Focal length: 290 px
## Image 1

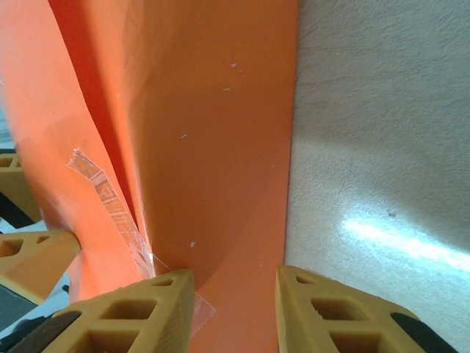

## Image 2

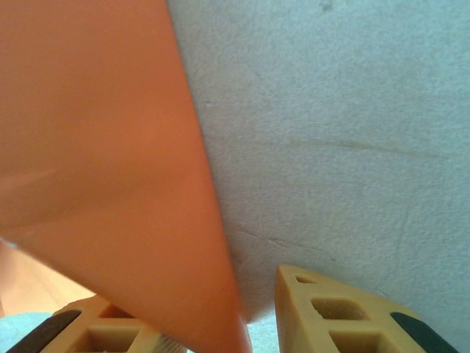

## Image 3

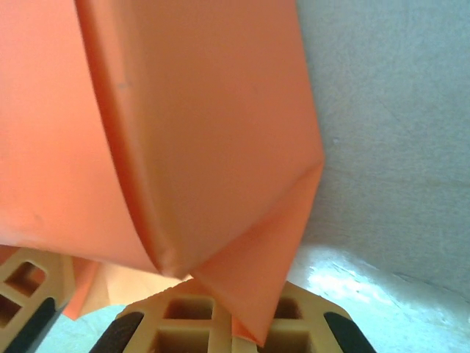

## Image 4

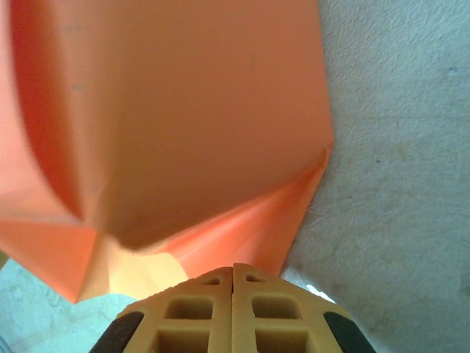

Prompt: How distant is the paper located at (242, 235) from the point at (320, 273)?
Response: 2.8cm

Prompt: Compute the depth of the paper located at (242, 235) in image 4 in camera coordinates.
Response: 10.2cm

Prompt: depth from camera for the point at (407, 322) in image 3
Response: 9.4cm

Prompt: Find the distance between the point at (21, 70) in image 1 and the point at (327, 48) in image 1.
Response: 12.4cm

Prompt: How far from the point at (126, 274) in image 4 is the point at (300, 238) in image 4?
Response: 11.8cm

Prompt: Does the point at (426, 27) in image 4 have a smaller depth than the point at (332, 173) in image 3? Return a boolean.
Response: true

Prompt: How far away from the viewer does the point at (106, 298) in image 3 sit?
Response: 19.1cm

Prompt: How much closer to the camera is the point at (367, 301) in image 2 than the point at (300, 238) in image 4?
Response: 2.8cm

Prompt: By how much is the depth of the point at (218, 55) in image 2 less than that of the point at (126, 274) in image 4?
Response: 8.2cm

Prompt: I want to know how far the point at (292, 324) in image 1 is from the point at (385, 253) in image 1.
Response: 5.8cm

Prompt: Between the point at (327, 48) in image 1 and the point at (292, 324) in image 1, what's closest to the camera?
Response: the point at (292, 324) in image 1

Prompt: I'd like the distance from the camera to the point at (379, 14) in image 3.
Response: 8.3cm

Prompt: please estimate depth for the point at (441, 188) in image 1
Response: 8.8cm

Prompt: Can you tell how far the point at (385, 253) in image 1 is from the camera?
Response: 10.7cm

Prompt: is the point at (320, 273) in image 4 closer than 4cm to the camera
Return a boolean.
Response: false

